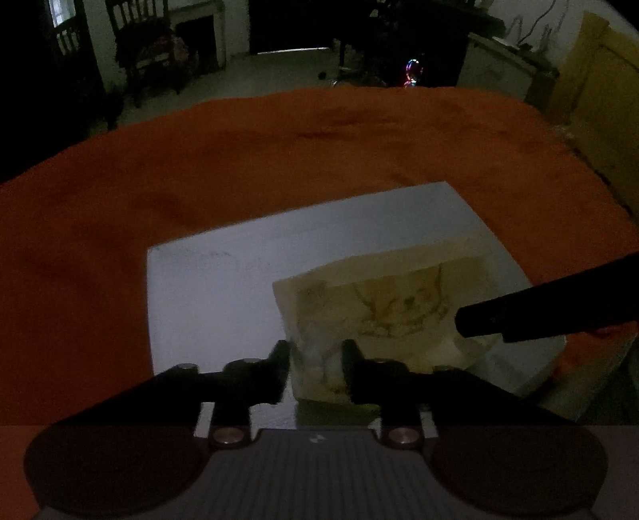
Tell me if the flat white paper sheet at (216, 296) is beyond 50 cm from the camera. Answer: No.
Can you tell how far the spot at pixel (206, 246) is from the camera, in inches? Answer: 10.2 in or so.
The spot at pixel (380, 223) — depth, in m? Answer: It's about 0.273 m away.
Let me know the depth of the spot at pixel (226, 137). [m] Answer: Looks like 0.404 m.
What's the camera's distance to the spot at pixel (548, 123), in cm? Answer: About 59.1 cm.
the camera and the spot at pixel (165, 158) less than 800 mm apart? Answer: Yes.
